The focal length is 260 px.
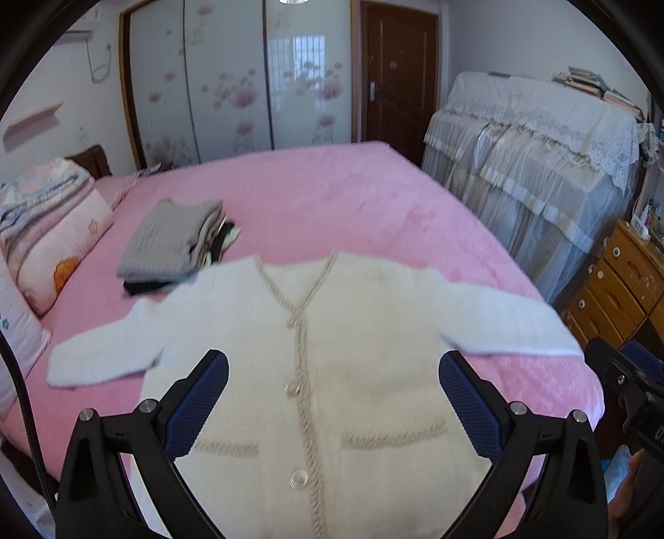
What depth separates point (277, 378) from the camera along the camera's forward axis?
1.168 feet

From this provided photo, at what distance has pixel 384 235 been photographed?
0.648m

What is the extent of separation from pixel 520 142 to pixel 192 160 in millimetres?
2518

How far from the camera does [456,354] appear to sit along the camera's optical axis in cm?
10.0

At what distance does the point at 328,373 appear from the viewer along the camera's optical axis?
366 mm

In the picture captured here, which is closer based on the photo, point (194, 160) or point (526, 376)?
point (526, 376)

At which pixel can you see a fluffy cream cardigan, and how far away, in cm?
(315, 373), 36.6 cm

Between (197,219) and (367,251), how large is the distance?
436mm

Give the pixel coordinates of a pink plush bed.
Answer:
[332, 195]

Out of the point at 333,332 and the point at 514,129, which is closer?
the point at 333,332

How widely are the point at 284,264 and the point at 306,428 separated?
0.368m

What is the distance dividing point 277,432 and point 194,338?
22.8 cm

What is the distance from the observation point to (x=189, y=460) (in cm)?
24.8

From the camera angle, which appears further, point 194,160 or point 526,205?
point 194,160

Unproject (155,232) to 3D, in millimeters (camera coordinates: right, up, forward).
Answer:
(-469, 128, 557)

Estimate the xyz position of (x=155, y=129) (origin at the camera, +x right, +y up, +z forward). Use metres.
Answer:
(-1.629, 1.404, 1.643)

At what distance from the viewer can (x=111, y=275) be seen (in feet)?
1.883

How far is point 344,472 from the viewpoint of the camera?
9.95 inches

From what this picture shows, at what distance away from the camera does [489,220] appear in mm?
1137
